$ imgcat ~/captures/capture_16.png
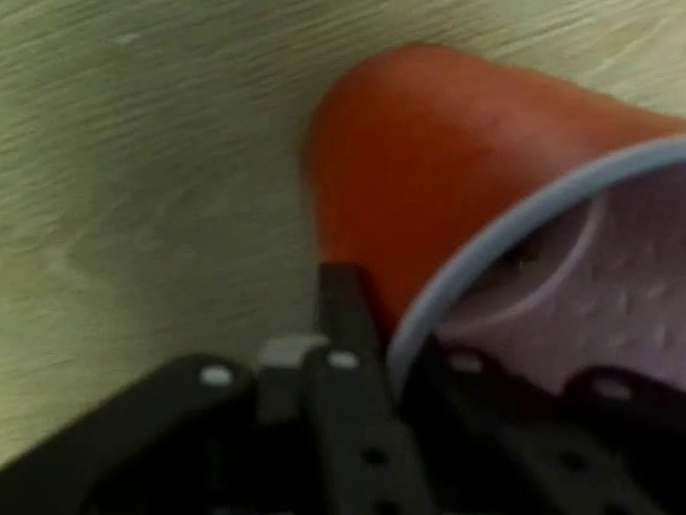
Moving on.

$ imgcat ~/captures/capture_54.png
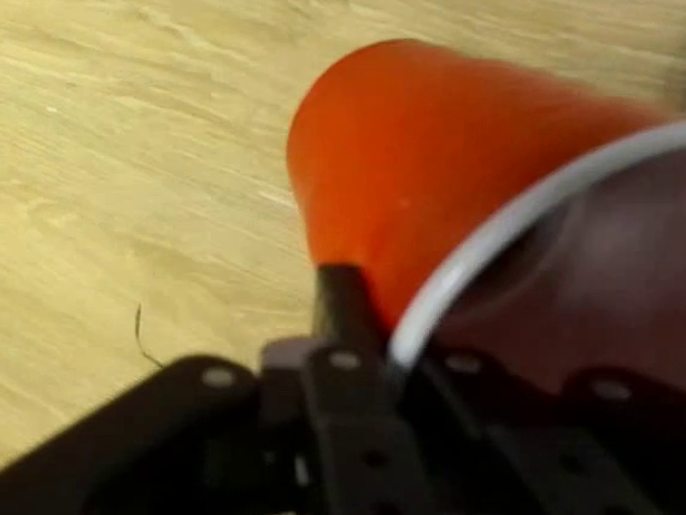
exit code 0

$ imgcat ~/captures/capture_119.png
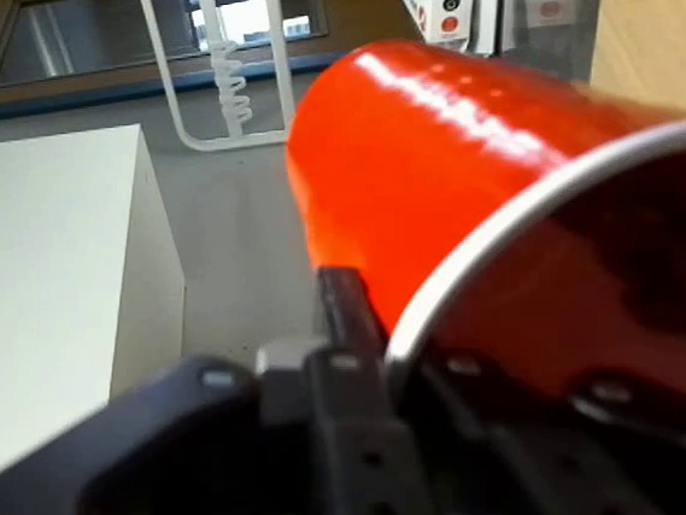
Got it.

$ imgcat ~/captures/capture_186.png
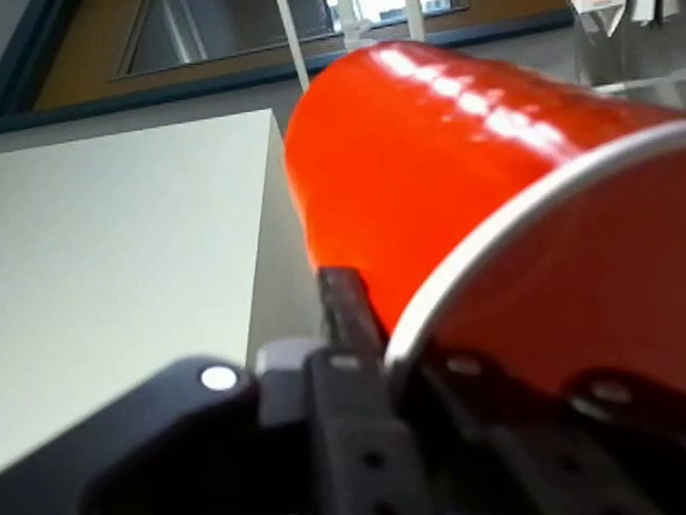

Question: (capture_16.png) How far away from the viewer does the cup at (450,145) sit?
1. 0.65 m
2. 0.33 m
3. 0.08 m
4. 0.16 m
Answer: 4. 0.16 m

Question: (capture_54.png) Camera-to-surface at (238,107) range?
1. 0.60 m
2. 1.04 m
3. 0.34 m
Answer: 3. 0.34 m

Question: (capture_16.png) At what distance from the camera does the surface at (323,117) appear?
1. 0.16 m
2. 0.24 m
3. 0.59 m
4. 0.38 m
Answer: 2. 0.24 m

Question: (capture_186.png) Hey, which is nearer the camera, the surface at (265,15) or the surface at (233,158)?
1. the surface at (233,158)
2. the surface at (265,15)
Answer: 1. the surface at (233,158)

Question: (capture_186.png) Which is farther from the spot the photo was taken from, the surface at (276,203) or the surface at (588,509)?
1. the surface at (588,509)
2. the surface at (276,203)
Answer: 2. the surface at (276,203)

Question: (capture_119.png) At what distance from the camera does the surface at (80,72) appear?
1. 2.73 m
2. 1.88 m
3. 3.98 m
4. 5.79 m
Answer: 1. 2.73 m

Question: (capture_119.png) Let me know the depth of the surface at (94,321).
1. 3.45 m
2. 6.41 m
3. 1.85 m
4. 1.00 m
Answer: 4. 1.00 m

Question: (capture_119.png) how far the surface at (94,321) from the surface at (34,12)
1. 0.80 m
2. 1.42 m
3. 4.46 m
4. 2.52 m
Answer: 4. 2.52 m

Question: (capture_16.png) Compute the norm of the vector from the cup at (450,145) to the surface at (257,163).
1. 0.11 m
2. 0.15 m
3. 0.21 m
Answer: 1. 0.11 m

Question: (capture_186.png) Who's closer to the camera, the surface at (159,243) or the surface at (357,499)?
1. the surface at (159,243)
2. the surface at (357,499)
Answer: 2. the surface at (357,499)

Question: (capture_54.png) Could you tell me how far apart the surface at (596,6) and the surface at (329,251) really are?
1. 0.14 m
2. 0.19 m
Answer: 1. 0.14 m

